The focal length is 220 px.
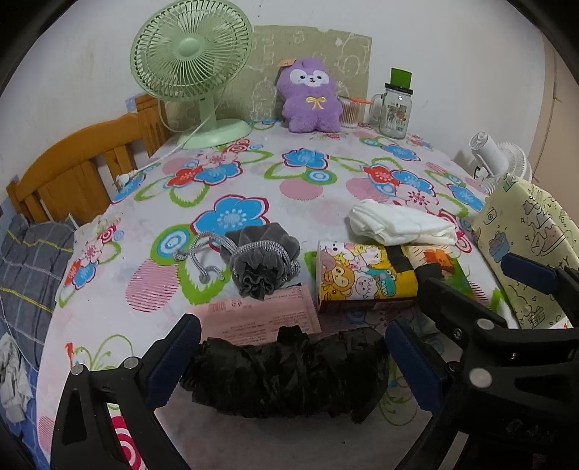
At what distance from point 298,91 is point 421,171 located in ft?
0.996

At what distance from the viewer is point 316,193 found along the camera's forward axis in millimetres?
260

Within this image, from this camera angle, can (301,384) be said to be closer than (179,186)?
Yes

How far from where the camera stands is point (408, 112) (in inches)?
16.10

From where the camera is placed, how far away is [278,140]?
0.396m

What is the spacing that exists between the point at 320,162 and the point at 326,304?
0.826ft

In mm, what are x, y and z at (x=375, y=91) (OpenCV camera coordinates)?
(240, -464, 484)

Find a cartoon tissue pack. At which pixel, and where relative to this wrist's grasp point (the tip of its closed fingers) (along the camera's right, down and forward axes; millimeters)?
(362,277), offset (48, -18, 15)

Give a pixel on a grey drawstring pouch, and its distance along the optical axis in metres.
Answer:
[262, 258], 0.144 metres

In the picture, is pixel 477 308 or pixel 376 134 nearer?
pixel 477 308

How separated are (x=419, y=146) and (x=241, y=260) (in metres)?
0.528

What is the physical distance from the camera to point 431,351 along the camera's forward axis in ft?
0.217

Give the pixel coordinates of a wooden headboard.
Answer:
(72,170)

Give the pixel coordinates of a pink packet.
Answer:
[261,316]

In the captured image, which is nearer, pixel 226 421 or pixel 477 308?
pixel 477 308

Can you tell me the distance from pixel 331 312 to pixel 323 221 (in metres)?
0.102

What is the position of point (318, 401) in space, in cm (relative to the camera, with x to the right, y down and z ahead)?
(1.3, 7.1, 8.8)

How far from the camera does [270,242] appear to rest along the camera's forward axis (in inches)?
5.95

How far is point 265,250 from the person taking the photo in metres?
0.148

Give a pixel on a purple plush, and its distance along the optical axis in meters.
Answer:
[311,96], 0.392 meters

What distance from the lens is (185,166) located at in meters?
0.325

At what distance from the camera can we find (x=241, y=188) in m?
0.268
